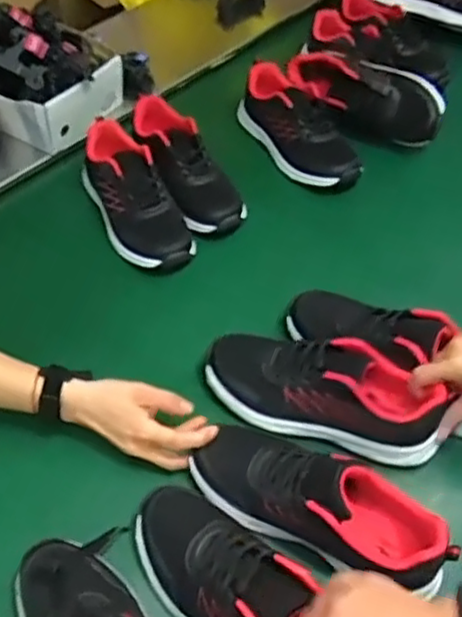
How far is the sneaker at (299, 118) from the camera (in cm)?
105.9
